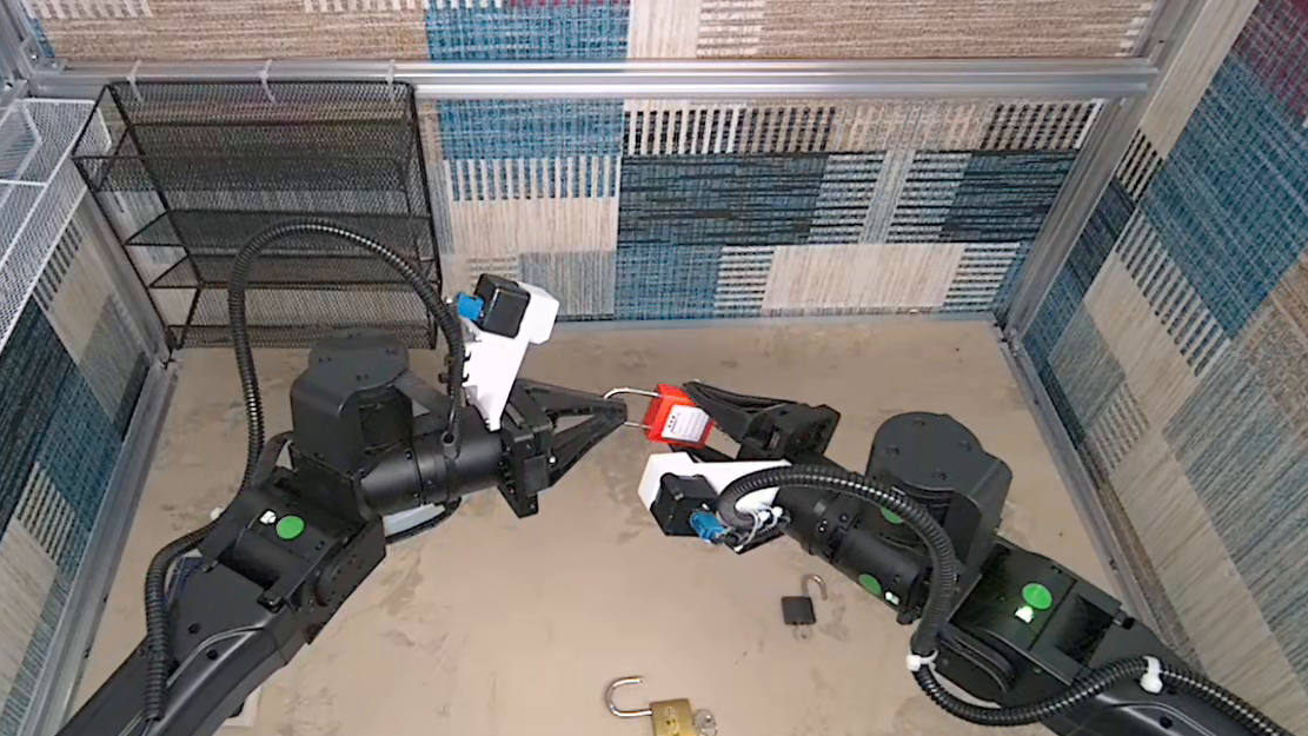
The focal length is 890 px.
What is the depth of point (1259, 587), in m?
0.854
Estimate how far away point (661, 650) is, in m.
0.932
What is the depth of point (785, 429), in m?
0.557
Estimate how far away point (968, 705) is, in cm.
48.8
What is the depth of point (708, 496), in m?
0.603
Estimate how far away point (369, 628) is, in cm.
94.9
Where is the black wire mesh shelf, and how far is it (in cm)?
(188, 167), 106.2 cm
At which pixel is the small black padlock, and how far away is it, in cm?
(789, 612), 95.5 cm
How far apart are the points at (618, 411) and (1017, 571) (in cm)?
26.7
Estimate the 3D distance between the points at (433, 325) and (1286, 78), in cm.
82.5
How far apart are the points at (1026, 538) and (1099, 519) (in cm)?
14.9
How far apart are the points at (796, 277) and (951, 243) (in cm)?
20.5
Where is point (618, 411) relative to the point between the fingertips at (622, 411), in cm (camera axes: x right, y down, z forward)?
-0.3, 0.0, -0.6
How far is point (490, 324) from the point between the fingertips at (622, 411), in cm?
13.5
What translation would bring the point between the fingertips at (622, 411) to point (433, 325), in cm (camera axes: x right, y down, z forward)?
-12.2, -5.2, -9.3
